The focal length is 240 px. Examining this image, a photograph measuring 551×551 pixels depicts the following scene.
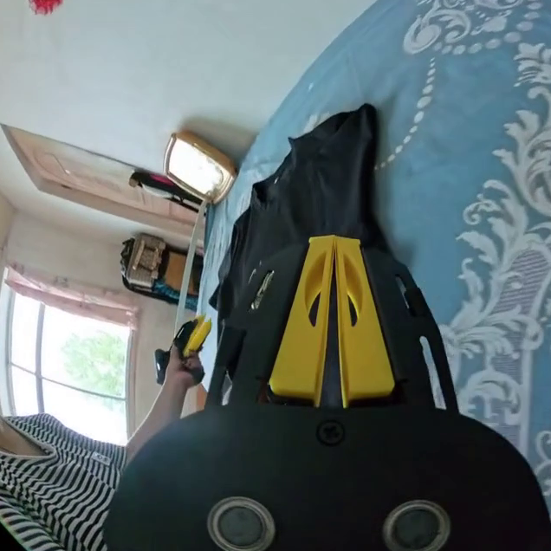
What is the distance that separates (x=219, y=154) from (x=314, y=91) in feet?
2.33

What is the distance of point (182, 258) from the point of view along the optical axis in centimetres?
303.0

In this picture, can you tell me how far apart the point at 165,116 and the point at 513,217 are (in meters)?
1.33

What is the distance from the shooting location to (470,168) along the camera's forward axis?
161mm

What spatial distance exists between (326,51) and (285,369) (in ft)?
2.80

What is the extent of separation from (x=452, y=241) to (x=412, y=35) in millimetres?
386

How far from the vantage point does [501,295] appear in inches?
5.14

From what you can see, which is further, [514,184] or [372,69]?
[372,69]

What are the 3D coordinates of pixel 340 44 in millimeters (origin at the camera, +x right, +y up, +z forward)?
(143, 631, 461)

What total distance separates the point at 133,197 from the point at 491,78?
2561 mm

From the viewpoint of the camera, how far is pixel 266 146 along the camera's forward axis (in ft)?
2.63

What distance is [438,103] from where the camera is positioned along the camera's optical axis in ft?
0.64

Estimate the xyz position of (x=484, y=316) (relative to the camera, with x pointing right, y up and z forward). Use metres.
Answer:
(0.158, -0.038, 0.141)

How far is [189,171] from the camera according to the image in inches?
50.14

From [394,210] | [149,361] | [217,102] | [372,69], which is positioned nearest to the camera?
[394,210]

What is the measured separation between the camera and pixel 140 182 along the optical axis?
5.022ft

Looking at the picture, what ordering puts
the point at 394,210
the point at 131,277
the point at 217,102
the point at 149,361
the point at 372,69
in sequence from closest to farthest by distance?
the point at 394,210 → the point at 372,69 → the point at 217,102 → the point at 131,277 → the point at 149,361

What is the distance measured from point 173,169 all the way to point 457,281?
147.7 centimetres

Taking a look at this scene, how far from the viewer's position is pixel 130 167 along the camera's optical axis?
58.09 inches

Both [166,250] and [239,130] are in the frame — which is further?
[166,250]

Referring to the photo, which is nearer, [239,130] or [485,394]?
[485,394]

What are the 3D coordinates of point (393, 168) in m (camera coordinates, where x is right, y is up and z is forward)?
(0.144, 0.133, 0.258)

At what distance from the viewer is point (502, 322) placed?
12.7 cm
